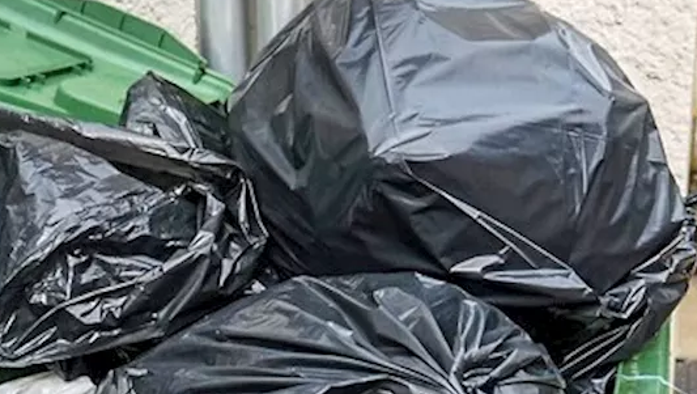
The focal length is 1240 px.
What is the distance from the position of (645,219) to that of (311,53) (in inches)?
22.8

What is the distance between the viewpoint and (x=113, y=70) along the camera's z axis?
3.16m

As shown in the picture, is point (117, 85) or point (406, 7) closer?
point (406, 7)

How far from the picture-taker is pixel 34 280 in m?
1.73

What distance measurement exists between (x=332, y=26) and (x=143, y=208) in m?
0.44

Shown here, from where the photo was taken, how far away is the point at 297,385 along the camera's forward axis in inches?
54.1

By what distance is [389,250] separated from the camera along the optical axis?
5.68 ft

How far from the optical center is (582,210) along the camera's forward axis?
179 centimetres

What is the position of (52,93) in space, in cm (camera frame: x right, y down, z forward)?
(-65, -22, 283)

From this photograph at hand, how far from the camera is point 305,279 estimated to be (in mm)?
1631

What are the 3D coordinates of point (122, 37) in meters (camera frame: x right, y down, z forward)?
(-0.58, -0.41, 3.33)

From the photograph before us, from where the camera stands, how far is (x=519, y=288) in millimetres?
1695

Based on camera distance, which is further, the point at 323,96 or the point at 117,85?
the point at 117,85

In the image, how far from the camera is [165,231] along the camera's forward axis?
1.77 m

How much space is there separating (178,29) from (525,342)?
9.65 ft

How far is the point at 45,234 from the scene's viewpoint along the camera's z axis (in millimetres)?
1736

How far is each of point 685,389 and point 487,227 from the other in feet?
10.3

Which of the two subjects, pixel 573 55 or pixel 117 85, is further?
pixel 117 85

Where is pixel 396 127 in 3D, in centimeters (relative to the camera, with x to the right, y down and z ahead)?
(7, -10, 172)

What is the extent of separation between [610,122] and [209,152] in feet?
2.04

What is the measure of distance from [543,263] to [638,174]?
288 mm
